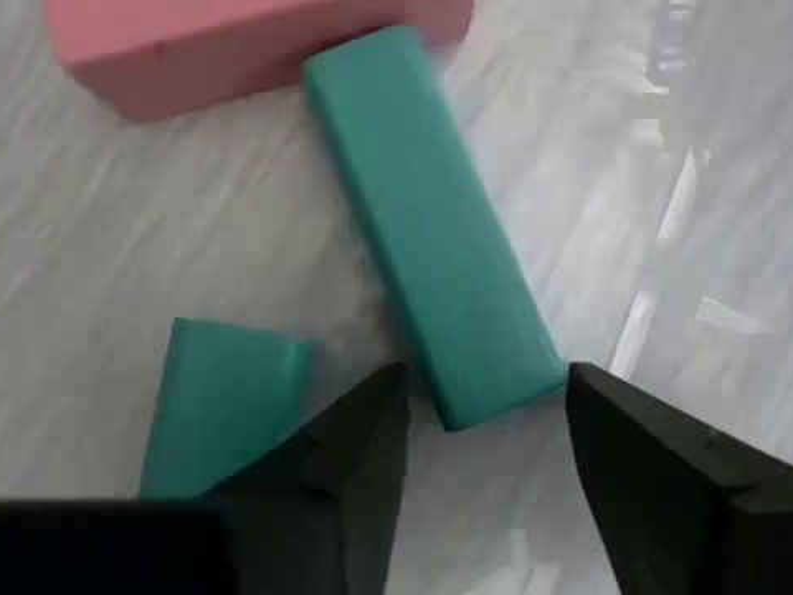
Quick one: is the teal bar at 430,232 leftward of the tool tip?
yes

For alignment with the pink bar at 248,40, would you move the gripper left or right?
left

